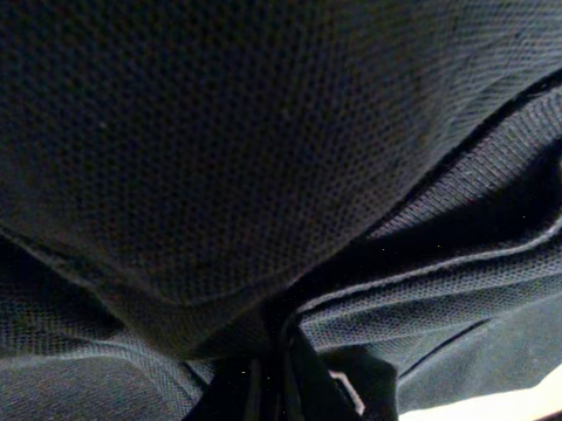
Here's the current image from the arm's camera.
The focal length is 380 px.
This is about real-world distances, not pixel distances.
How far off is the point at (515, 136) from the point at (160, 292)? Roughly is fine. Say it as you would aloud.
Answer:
Seven centimetres.
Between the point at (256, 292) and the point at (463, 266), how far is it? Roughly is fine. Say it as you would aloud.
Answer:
Five centimetres.
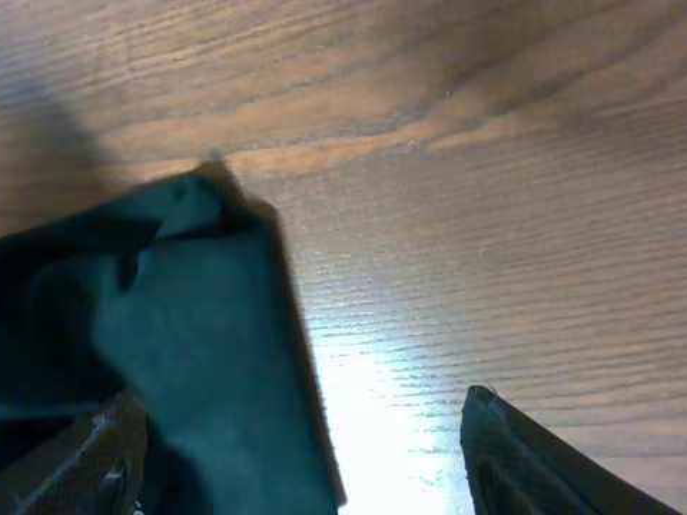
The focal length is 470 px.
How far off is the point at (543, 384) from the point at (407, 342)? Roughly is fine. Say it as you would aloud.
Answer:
Seven centimetres.
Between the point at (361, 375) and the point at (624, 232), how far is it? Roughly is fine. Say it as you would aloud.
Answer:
Fifteen centimetres.
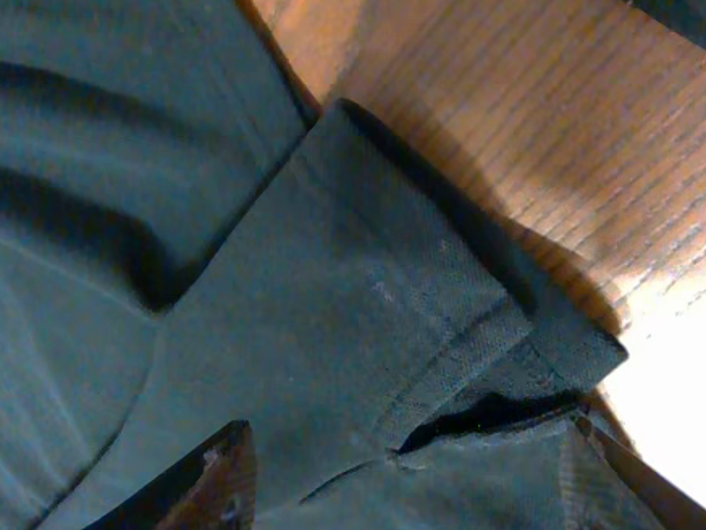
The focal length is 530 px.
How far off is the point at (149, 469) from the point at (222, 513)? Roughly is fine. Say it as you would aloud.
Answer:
Fifteen centimetres.
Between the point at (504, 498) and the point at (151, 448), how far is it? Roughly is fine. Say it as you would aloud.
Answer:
Thirteen centimetres.
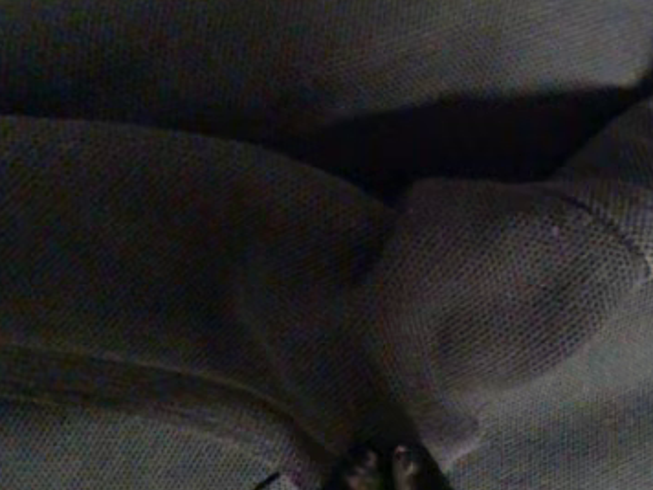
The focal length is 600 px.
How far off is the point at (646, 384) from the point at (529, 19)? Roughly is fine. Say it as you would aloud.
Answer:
Eight centimetres.
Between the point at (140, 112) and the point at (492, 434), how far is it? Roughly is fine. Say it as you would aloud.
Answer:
Nine centimetres.
